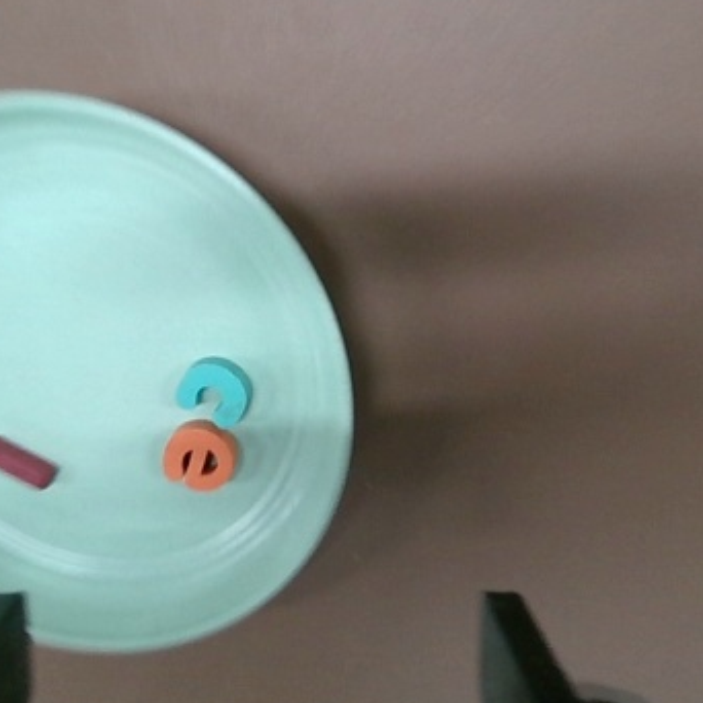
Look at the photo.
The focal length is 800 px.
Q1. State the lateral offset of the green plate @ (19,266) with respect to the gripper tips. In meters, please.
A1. left 0.090

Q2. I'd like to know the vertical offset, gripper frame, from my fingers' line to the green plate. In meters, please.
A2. up 0.068

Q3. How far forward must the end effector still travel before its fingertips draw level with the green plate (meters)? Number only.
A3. 0.120

